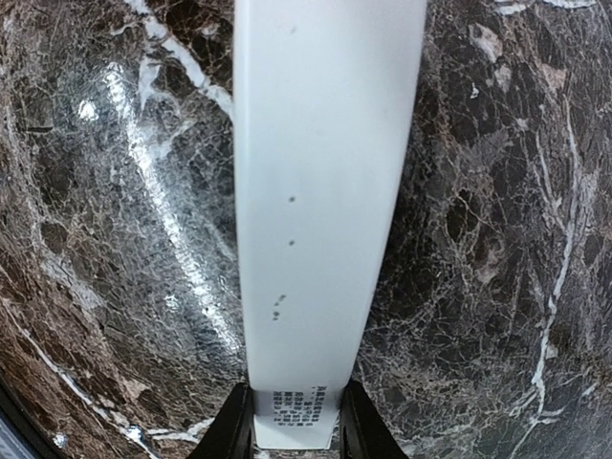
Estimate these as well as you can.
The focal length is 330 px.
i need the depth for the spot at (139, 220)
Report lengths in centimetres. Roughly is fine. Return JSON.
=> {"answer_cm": 12}
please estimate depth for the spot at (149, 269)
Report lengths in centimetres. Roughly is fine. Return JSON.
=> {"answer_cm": 12}
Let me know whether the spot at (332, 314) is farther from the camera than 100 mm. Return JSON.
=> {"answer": false}
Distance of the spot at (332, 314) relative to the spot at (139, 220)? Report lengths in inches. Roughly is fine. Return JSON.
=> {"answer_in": 3}
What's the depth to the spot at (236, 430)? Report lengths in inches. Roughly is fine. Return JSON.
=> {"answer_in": 3}
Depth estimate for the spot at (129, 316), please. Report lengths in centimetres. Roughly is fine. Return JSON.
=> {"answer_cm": 13}
